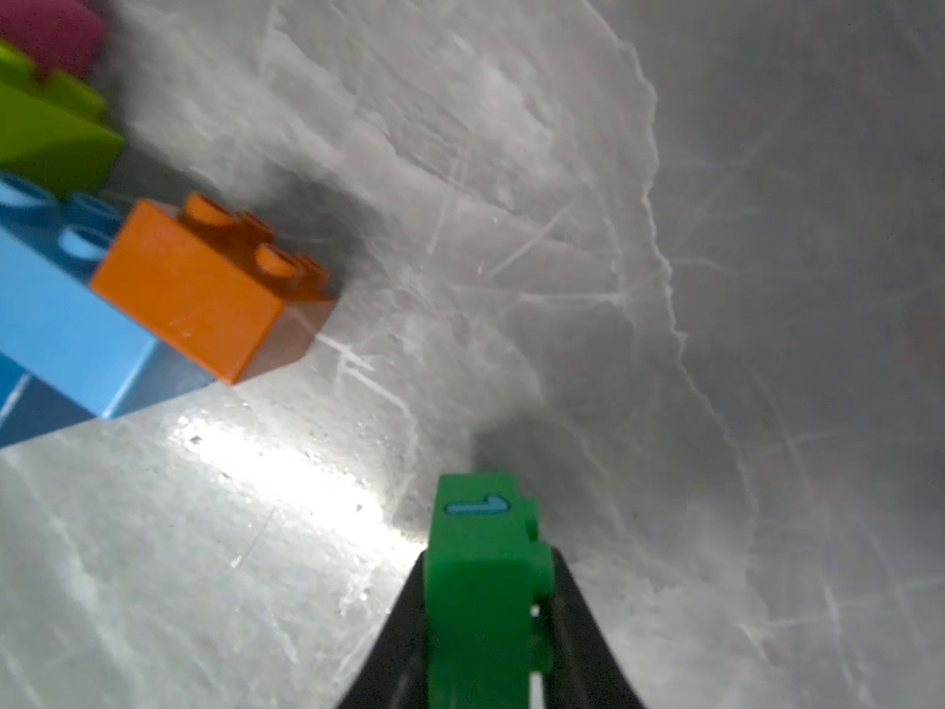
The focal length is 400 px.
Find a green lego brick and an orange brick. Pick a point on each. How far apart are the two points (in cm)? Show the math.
Green lego brick: at (489, 565), depth ≈ 6.9 cm
Orange brick: at (198, 274), depth ≈ 7.7 cm
Gap in the image plane ≈ 7.4 cm
Depth gap = 7.7 − 6.9 = 0.8 cm
Straight-line distance = √(gap in the image plane² + depth gap²) = √(7.4² + 0.8²) = 7.4 cm
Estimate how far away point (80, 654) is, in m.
0.114
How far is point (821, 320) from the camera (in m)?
0.114
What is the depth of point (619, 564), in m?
0.119
